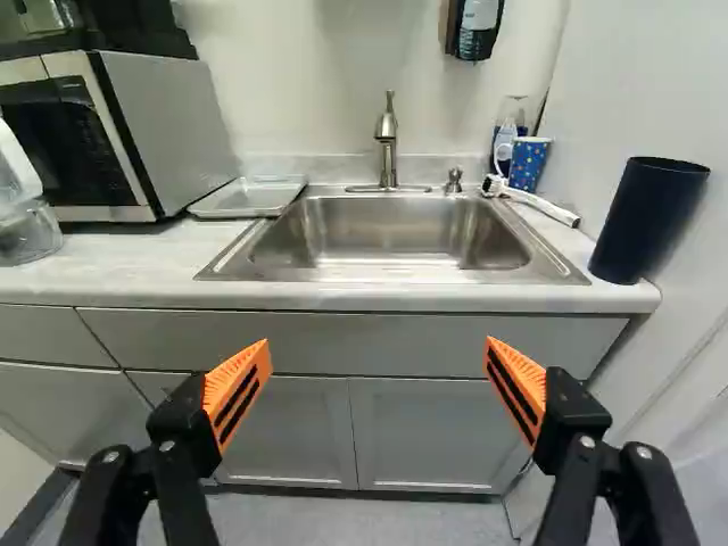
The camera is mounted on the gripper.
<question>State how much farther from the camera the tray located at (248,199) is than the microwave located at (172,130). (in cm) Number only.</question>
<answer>16.0</answer>
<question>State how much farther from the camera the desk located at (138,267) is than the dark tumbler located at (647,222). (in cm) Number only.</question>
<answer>12.5</answer>
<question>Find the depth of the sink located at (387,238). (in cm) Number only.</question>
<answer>84.0</answer>
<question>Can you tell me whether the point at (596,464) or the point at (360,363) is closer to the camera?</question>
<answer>point at (596,464)</answer>
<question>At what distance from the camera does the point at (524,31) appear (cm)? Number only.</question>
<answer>67.9</answer>
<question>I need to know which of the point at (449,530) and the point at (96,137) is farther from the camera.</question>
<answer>point at (449,530)</answer>
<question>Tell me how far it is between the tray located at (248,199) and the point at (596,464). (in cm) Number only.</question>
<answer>83.7</answer>
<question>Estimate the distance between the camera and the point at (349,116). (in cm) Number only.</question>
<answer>81.2</answer>
